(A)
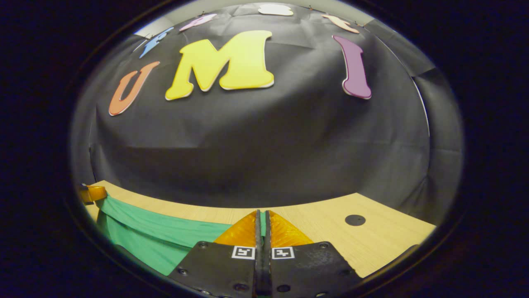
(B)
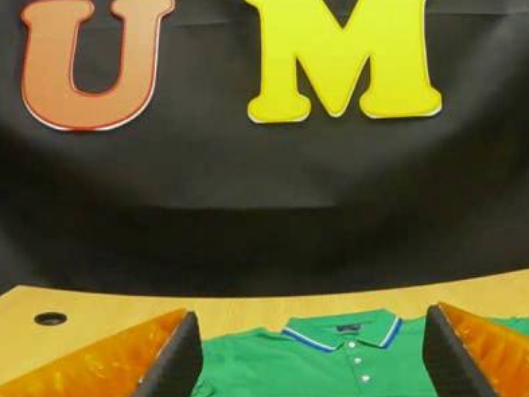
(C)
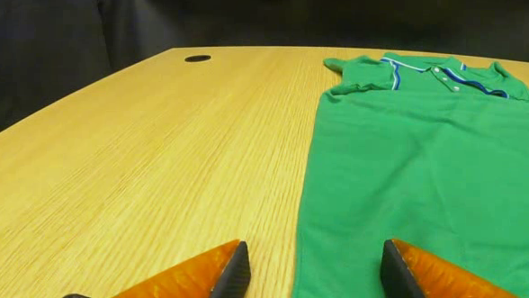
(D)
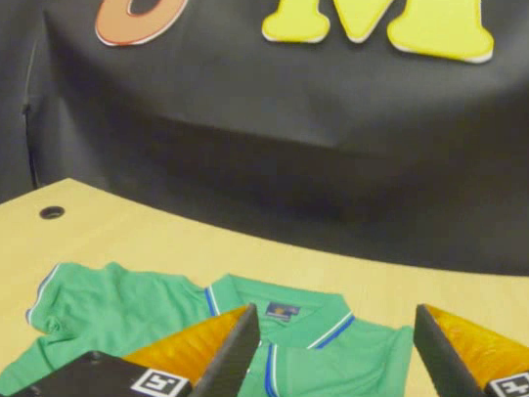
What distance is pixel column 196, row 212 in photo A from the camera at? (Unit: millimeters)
283 mm
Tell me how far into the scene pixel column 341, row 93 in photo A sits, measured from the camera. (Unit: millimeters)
302 mm
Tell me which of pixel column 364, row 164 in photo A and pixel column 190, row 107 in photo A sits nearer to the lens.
Pixel column 190, row 107 in photo A
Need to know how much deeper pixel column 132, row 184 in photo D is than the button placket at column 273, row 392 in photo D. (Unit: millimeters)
404 mm
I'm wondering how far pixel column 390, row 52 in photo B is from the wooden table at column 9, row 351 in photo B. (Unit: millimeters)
715 mm
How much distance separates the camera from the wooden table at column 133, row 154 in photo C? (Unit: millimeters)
227 mm
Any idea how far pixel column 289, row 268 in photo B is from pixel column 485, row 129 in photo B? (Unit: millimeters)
394 mm
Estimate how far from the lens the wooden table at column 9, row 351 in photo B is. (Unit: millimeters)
465 mm
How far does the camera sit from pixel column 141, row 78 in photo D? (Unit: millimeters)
519 mm
